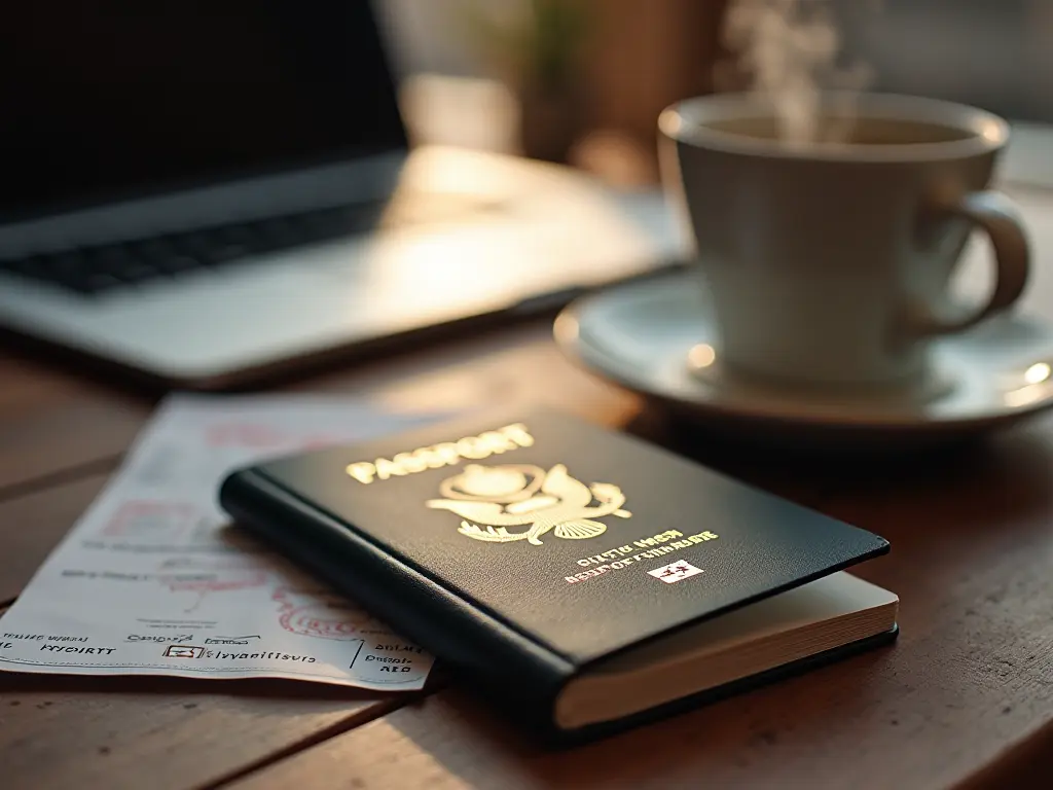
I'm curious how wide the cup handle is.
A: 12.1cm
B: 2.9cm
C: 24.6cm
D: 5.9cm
B
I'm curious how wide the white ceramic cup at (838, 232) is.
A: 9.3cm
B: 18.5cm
A
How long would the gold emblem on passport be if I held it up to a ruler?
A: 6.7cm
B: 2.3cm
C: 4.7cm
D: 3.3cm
C
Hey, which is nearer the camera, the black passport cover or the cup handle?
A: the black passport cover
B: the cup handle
A
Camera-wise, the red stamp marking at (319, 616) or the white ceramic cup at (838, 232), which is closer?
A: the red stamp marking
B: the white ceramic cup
A
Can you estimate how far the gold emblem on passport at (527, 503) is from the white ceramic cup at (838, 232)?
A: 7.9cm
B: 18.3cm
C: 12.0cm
C
